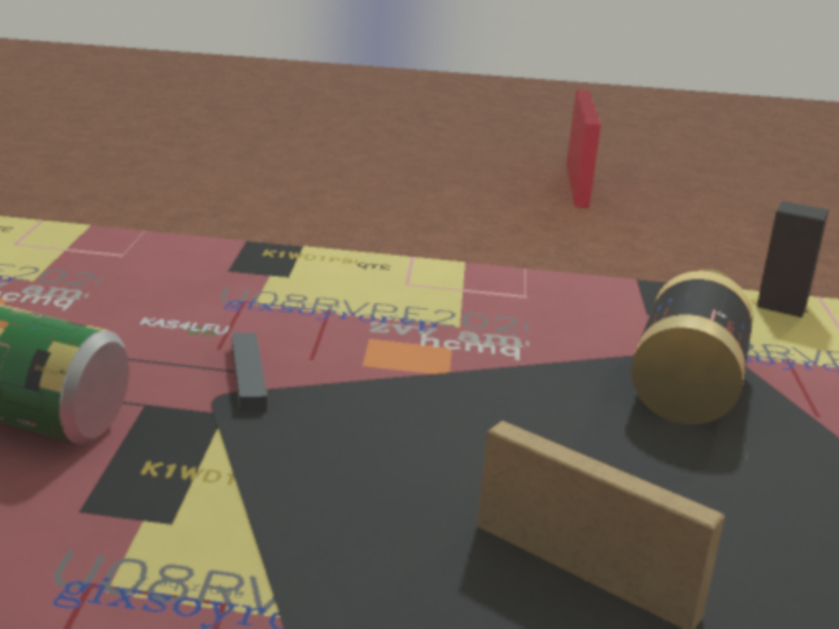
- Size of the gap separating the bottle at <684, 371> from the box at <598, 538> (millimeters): 125
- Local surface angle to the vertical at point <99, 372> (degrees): 0
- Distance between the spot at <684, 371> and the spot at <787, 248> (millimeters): 176
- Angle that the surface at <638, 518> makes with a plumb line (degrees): 0
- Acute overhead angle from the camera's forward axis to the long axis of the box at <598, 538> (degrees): 57
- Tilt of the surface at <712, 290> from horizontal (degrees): 7
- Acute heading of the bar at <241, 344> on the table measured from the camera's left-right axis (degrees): 77
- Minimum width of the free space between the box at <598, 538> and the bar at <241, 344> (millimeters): 127
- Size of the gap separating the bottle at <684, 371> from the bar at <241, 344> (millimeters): 182
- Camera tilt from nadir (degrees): 65
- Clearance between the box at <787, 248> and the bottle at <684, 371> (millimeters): 60
